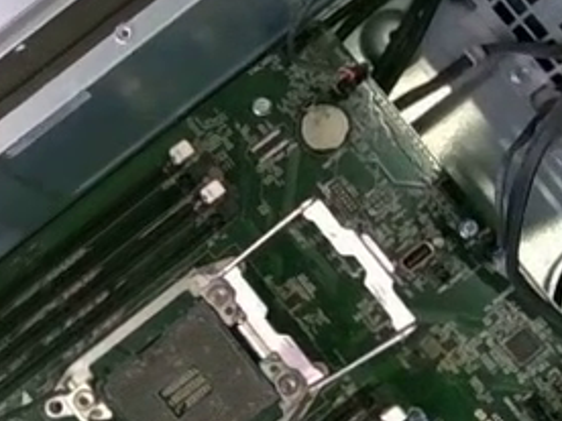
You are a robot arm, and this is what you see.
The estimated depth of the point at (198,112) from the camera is 0.344 m.
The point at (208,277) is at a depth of 0.333 m.
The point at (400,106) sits 0.364 m from the camera.
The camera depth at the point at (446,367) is 0.342 m.
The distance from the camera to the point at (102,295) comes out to 0.331 m.
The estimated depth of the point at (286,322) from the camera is 0.338 m.
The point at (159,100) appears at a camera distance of 0.299 m.
